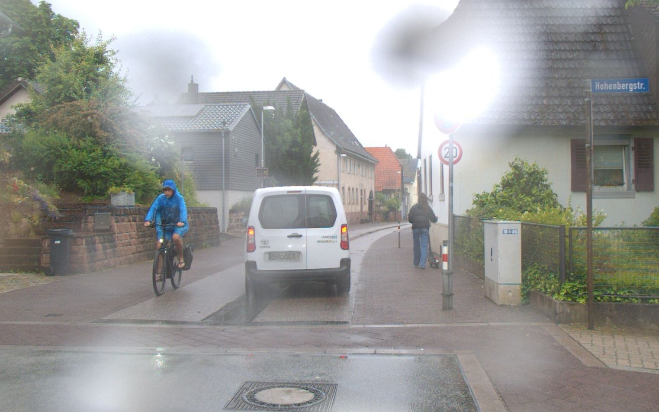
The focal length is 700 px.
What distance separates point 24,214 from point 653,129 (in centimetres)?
1528

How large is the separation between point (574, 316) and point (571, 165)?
32.7ft

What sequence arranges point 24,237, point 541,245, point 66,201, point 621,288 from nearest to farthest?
point 621,288 < point 541,245 < point 24,237 < point 66,201

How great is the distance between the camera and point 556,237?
918 cm

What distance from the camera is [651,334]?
7284 millimetres

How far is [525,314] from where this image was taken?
8451 millimetres

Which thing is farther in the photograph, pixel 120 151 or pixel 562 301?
pixel 120 151

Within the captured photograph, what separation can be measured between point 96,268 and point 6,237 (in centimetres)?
237

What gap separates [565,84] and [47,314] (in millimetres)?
14138

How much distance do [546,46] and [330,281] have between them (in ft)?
36.3

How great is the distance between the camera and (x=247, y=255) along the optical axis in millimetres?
11225

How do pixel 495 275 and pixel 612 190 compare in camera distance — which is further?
pixel 612 190

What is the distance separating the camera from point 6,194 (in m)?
16.5

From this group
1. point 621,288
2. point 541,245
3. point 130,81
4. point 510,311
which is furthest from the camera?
point 130,81

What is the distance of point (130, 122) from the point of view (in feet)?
72.9

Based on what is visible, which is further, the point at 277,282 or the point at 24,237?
the point at 24,237

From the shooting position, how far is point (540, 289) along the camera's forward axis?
9191 millimetres

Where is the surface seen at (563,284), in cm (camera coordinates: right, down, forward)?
(282, 90, 834)

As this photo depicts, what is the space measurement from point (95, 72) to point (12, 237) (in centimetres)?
1225

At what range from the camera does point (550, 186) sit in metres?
16.5

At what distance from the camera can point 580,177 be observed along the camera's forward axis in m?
17.3

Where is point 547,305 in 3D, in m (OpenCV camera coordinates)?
(2.79, 1.22, 8.88)

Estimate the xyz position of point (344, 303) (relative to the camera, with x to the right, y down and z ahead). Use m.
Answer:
(0.24, 1.46, 11.02)
